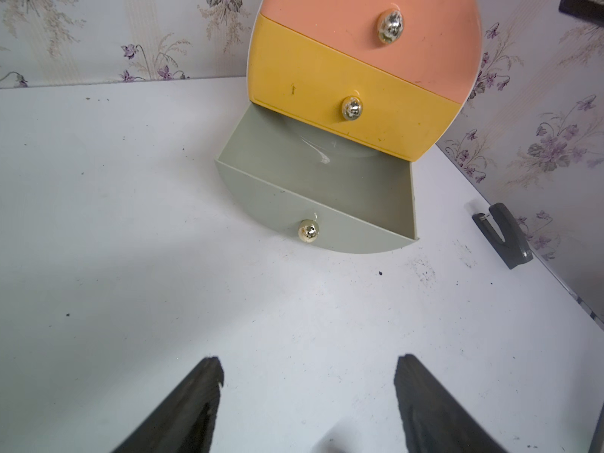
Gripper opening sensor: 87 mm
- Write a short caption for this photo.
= Small colourful drawer unit on a table
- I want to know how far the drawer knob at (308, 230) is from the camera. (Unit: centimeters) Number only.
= 26.7
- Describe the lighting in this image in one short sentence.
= The scene is lit fairly evenly, with soft shadows on the pale surface.
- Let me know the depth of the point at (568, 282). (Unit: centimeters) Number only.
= 51.5
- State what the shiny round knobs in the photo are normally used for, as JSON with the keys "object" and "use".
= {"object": "knob", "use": "pulling a drawer open or pushing it closed"}
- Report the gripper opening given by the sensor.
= 87 mm
